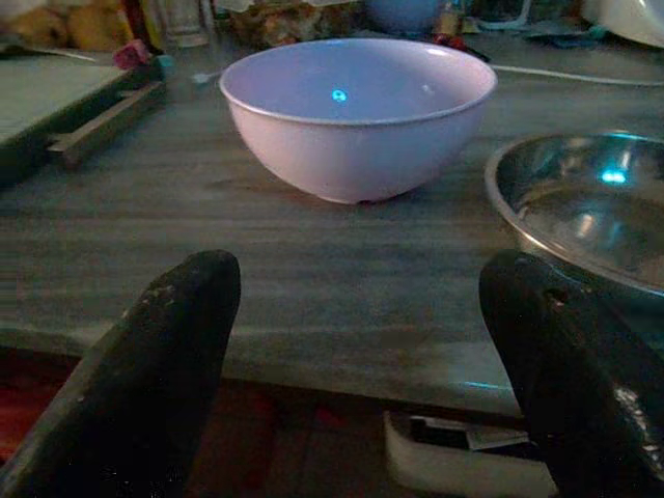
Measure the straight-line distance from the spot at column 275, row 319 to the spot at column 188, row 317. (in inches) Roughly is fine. 4 inches
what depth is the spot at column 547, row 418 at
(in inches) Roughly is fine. 3 inches
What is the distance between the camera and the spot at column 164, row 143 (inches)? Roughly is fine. 12 inches
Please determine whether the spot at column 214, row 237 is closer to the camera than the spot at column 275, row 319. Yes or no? No
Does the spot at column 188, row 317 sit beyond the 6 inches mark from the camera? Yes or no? No
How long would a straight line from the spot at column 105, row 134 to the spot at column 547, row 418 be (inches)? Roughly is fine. 13 inches
